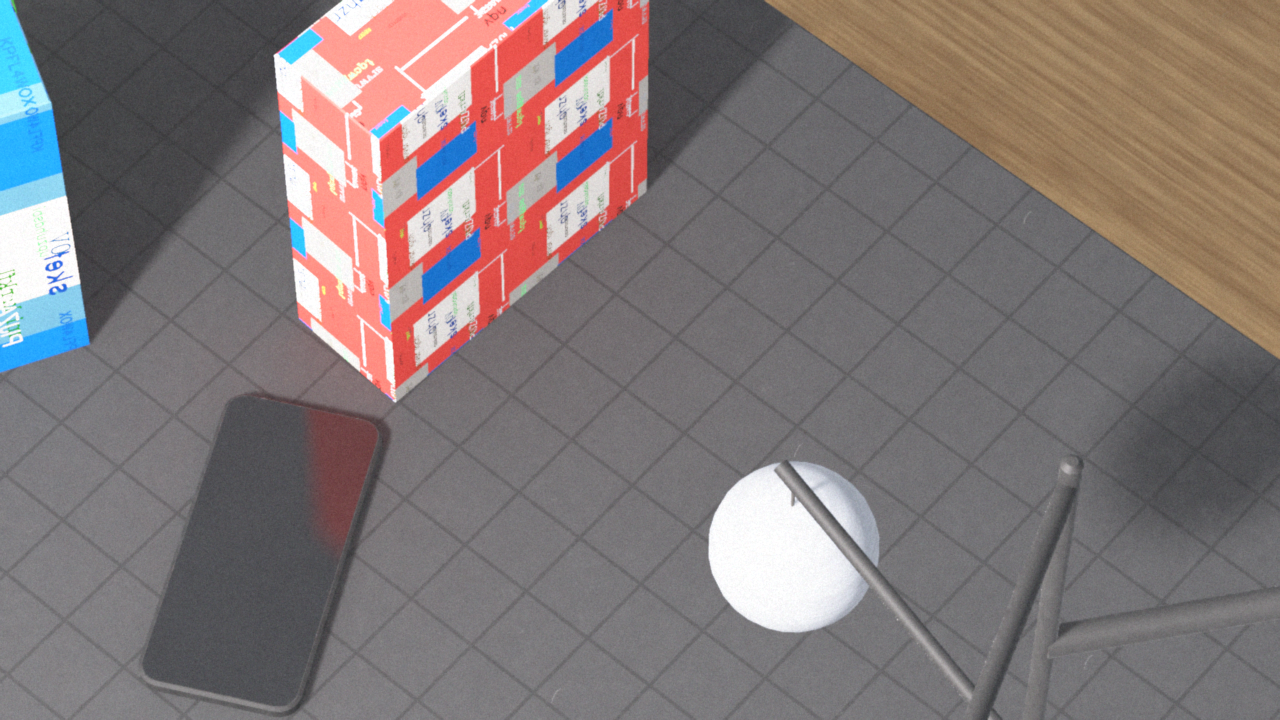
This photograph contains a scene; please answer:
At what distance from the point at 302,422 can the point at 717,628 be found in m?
0.211

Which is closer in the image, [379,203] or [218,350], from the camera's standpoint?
[379,203]

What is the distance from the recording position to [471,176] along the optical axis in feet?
7.412

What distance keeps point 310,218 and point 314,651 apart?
0.190 metres

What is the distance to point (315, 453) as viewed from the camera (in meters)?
2.326

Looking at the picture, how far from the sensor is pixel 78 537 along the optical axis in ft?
7.585

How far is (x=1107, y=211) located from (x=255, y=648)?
4.153 ft

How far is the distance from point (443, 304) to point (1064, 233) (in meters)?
0.297

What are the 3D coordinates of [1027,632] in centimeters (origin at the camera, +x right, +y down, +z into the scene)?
(17.1, 12.0, 228.9)

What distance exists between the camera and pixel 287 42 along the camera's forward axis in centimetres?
245.4

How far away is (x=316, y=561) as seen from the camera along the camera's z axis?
7.535ft

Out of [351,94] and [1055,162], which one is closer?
[351,94]

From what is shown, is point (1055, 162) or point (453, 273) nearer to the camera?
point (453, 273)

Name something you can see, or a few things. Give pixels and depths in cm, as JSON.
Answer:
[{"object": "phone", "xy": [261, 556], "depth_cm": 229.8}, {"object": "box", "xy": [452, 163], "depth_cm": 223.7}]

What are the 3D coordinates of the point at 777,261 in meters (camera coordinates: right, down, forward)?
(0.063, -0.045, 2.391)

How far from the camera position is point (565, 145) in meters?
2.312

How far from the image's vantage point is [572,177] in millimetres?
2339

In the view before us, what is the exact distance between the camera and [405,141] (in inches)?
86.20
